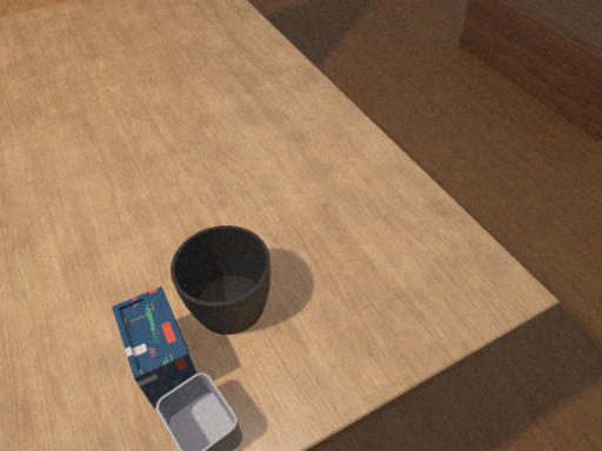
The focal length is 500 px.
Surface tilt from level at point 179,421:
1°
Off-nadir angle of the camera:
40°
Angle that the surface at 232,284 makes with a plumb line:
90°
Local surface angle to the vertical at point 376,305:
90°
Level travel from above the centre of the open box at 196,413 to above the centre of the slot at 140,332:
8.7 cm
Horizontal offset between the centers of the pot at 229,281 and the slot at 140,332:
10.3 cm
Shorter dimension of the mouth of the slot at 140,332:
2.6 cm
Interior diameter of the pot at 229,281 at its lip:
9.5 cm
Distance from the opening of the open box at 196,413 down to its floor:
4.4 cm
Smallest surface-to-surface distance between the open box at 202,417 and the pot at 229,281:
5.5 cm
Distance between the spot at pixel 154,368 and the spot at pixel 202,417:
8.4 cm
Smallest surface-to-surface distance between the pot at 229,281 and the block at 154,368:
1.2 cm
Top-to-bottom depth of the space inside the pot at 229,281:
7.6 cm
